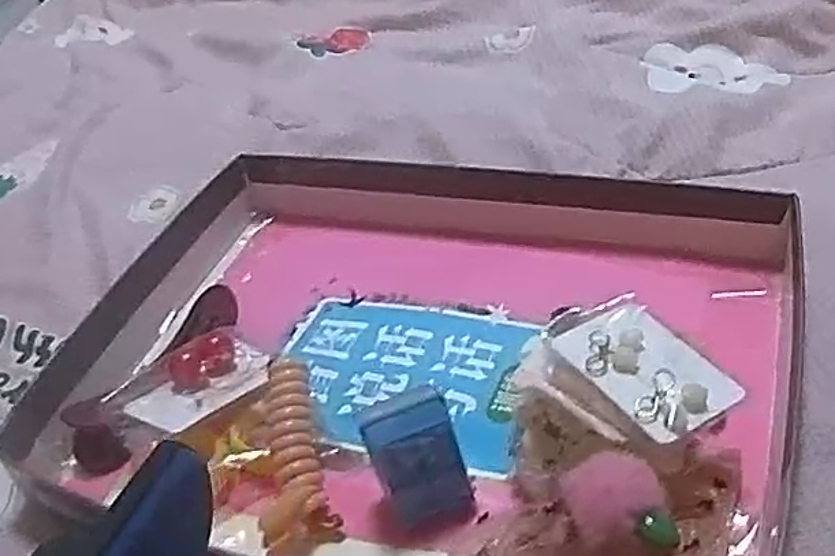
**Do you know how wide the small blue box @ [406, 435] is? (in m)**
0.030 m or so.

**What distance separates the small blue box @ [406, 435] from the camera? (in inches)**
The small blue box @ [406, 435] sits about 10.9 in away.

